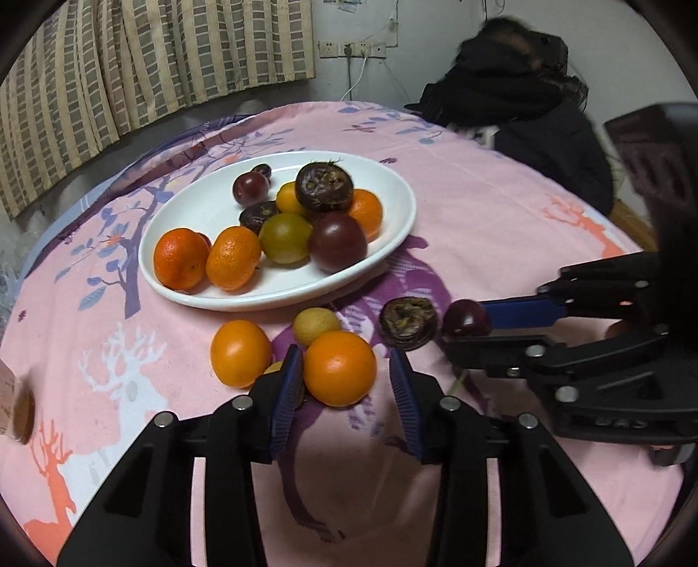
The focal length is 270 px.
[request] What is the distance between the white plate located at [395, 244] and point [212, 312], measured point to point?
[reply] roughly 13.5 cm
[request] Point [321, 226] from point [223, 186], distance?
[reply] roughly 19.7 cm
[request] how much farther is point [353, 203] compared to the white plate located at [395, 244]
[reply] roughly 2.6 cm
